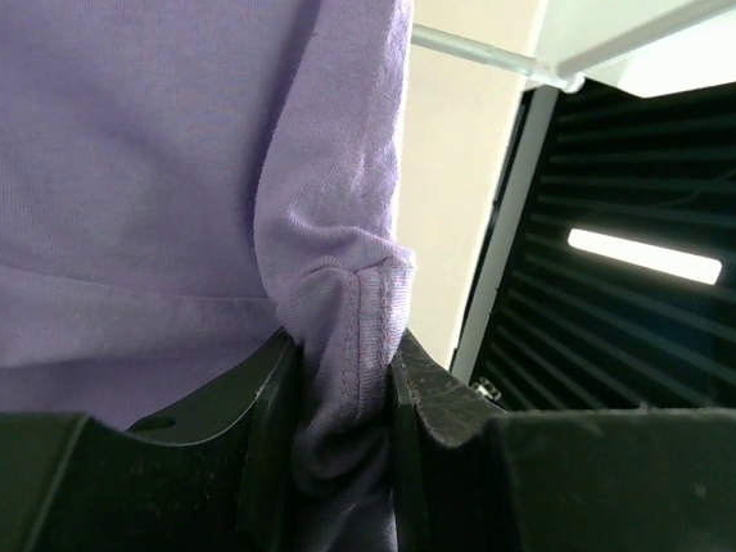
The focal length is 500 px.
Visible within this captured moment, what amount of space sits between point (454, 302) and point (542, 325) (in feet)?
9.961

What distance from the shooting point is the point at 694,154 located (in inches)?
100.75

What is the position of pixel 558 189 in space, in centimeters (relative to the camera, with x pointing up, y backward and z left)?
(66.1, -382.4, -144.9)

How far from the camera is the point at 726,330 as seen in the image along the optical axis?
2165mm

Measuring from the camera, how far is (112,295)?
15.2 centimetres

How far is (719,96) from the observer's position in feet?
8.081

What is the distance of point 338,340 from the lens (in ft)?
0.354

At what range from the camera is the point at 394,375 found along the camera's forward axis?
98mm

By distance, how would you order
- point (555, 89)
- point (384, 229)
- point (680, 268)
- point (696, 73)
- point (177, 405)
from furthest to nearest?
point (555, 89)
point (680, 268)
point (696, 73)
point (384, 229)
point (177, 405)

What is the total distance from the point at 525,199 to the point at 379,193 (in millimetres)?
4377

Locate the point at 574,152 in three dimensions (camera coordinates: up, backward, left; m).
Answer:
(0.912, -3.686, -1.522)

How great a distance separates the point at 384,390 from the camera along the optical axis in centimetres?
10.8

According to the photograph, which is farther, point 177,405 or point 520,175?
point 520,175

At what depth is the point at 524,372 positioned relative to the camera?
3725 millimetres

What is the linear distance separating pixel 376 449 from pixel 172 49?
0.123 m

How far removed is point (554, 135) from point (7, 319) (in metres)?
4.364

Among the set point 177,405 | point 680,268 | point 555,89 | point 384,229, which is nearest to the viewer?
point 177,405

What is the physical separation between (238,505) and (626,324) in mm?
3070

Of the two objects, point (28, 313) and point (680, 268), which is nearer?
point (28, 313)

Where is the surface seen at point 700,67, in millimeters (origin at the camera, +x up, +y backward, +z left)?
(512, -1222, -817)

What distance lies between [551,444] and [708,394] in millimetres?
2657

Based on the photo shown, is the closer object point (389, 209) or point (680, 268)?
point (389, 209)

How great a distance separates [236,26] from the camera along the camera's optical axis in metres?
0.142
